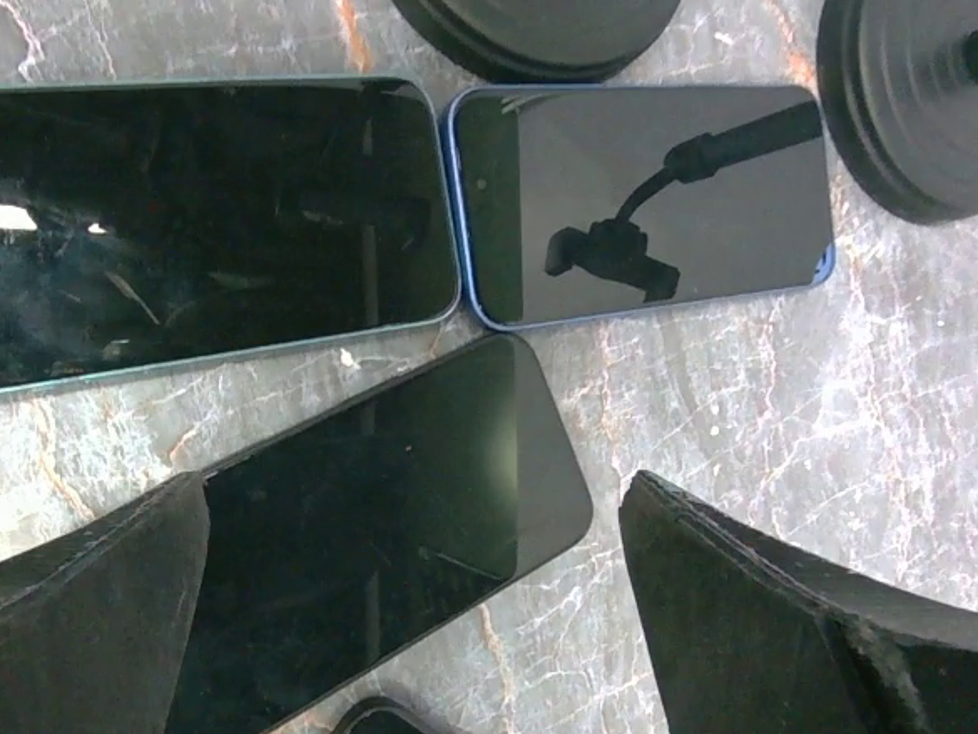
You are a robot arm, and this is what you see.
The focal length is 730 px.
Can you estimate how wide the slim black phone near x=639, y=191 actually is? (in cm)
That'd be about 6.9cm.

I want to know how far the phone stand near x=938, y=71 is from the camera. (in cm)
It's roughly 26.2cm from the lens.

